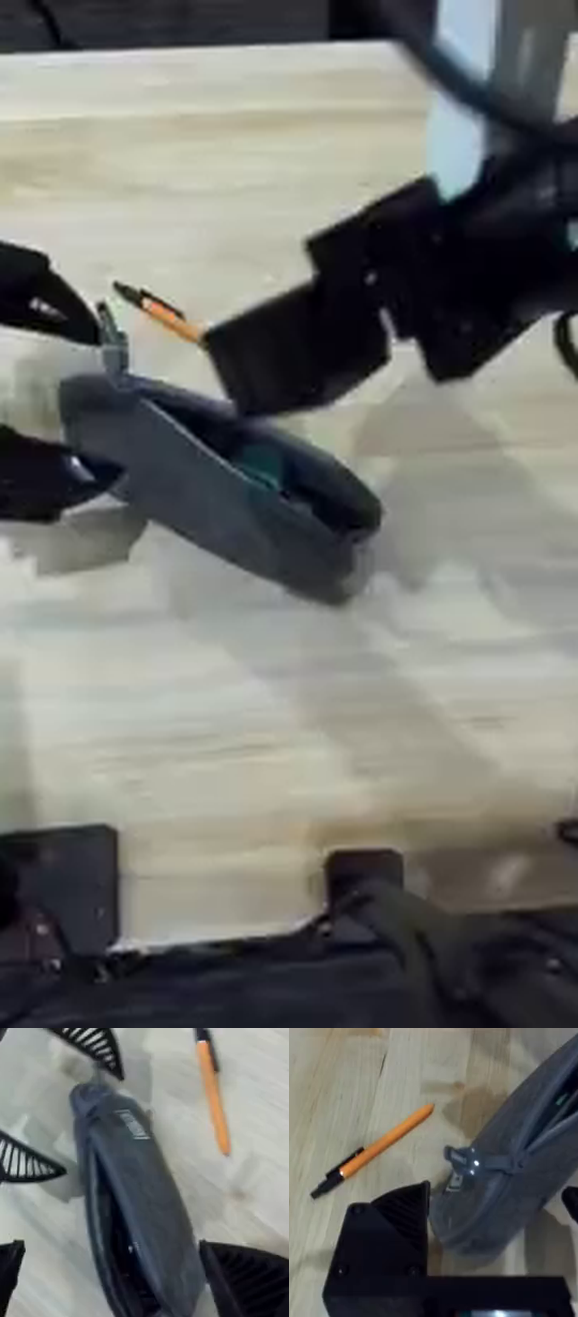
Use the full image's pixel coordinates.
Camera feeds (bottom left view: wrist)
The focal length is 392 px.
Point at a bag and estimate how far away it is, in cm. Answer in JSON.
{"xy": [137, 1210], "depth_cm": 31.3}
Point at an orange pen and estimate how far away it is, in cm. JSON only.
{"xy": [212, 1092], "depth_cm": 37.8}
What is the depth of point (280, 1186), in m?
0.359
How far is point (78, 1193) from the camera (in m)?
0.427
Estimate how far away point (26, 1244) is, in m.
0.444
